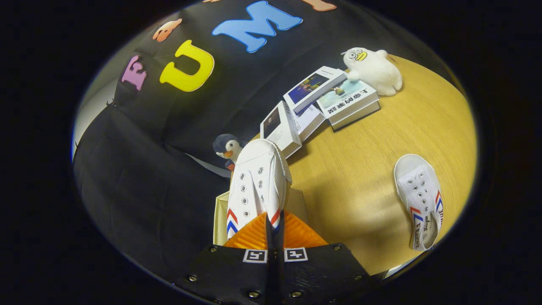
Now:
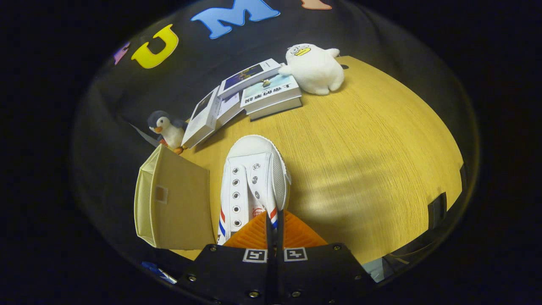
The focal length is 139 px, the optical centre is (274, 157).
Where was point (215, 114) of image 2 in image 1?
[295, 129]
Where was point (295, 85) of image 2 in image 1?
[373, 89]
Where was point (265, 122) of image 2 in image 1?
[351, 130]
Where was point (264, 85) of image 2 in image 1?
[338, 93]
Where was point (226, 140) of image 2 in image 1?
[312, 154]
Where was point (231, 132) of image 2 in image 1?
[315, 146]
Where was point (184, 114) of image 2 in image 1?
[249, 135]
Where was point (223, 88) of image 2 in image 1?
[293, 102]
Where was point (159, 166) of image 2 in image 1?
hidden
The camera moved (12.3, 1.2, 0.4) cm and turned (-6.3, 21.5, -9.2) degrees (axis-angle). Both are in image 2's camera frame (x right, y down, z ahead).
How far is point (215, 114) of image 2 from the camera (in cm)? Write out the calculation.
In image 1: (295, 129)
Lens distortion: too large to triangulate
Estimated depth ≈ 40.2 cm
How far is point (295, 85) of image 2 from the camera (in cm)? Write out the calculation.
In image 1: (373, 89)
Lens distortion: too large to triangulate
Estimated depth ≈ 30.0 cm
